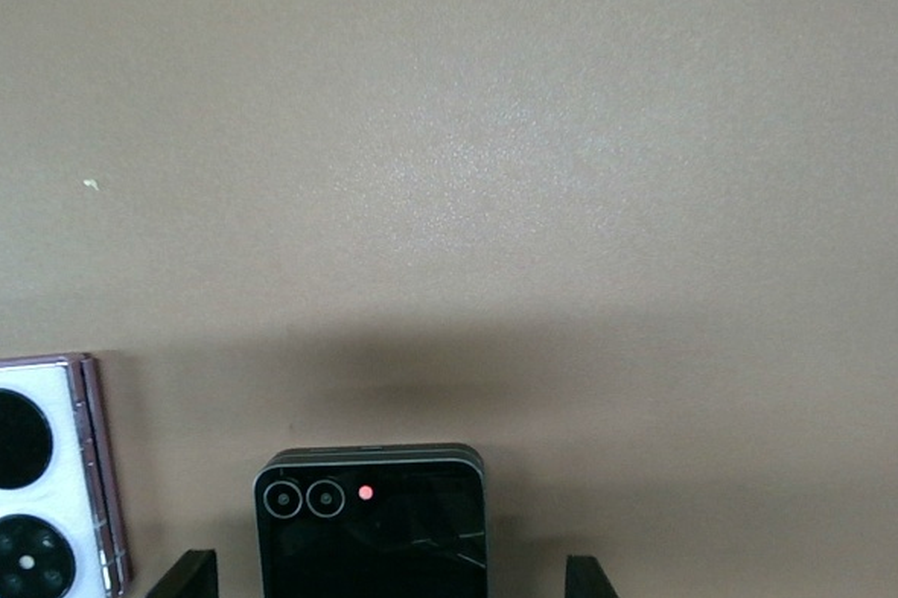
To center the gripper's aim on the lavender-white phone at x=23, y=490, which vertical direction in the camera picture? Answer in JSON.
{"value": "up"}
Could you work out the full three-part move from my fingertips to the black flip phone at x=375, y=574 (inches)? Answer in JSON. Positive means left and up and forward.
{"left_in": 0.3, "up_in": -0.4, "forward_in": 0.6}
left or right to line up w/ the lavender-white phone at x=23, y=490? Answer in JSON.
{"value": "left"}
